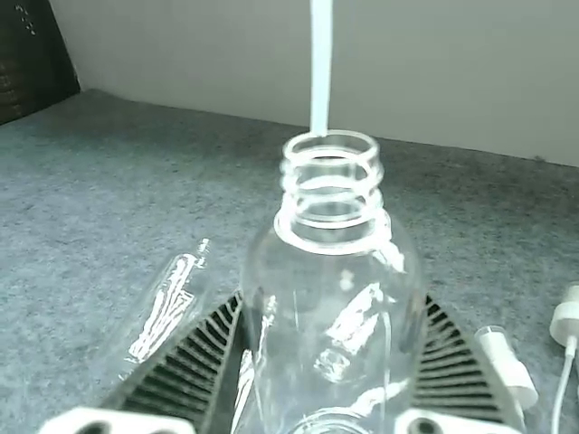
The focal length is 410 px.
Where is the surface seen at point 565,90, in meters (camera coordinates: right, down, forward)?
(0.247, -0.118, 0.379)

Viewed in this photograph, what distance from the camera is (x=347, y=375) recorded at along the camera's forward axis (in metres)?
0.103

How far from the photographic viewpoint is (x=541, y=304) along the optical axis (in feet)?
0.880

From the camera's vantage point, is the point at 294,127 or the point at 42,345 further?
the point at 294,127

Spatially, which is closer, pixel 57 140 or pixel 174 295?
pixel 174 295

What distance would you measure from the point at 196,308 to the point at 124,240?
4.60 inches

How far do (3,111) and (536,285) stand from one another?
75.1cm

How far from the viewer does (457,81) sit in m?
0.420

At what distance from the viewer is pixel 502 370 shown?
0.694 feet

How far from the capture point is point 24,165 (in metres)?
0.498

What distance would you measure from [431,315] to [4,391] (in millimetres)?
262

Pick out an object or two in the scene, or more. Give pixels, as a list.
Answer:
- clear bottle (330, 272)

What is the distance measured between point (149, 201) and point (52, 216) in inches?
3.59

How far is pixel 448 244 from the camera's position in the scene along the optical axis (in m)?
0.323

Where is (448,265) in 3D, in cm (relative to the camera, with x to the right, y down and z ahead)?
(11.0, 3.6, 30.4)

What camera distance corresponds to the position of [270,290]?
0.108 m

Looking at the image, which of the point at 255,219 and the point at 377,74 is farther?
the point at 377,74

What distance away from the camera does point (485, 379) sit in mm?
85
